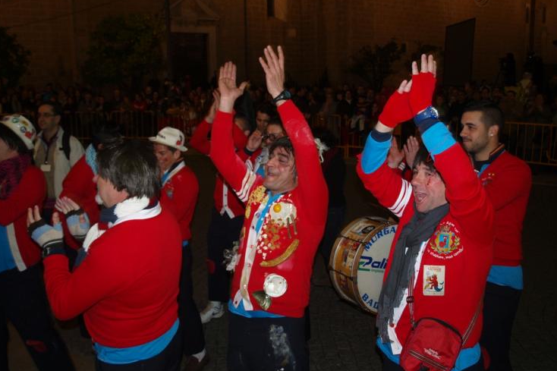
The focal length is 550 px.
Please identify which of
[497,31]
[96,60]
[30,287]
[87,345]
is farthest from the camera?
[497,31]

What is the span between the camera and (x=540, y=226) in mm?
8578

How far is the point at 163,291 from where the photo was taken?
107 inches

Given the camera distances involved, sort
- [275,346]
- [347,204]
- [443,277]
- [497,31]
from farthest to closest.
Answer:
[497,31] → [347,204] → [275,346] → [443,277]

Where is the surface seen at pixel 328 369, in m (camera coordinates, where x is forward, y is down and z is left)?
(4.56, 1.52, -0.42)

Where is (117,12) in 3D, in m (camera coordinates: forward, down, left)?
(25.89, -8.03, 7.49)

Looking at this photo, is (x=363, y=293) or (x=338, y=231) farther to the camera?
(x=338, y=231)

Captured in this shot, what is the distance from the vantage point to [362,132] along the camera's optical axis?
15801 mm

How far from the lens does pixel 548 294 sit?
5973 millimetres

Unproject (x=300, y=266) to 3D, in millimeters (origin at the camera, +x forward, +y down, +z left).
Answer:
(3062, 451, -120)

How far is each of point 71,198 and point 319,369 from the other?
259 centimetres

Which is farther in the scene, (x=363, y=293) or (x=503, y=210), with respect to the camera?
(x=363, y=293)

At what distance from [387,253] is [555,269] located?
3460 millimetres

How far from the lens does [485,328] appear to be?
11.2ft

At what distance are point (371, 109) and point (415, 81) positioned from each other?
14197 millimetres

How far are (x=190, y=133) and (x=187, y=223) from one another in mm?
14204

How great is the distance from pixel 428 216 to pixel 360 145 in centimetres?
1350

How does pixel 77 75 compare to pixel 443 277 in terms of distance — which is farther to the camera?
pixel 77 75

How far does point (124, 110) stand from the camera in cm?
1903

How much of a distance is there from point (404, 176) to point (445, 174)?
9.48 feet

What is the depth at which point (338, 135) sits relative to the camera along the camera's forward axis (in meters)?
16.5

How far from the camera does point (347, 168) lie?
47.2 feet

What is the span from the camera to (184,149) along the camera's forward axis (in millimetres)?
4542
